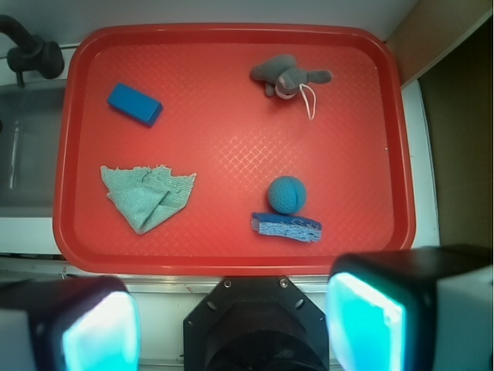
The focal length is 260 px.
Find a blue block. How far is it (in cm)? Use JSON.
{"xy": [135, 103], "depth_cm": 29.0}
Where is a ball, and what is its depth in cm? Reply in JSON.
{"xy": [288, 195], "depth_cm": 25.9}
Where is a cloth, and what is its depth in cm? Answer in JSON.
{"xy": [147, 196], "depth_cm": 27.3}
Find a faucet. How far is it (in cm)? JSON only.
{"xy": [31, 55], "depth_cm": 27.6}
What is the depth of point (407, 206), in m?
0.282
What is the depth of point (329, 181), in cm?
29.4
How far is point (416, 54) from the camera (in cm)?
27.4
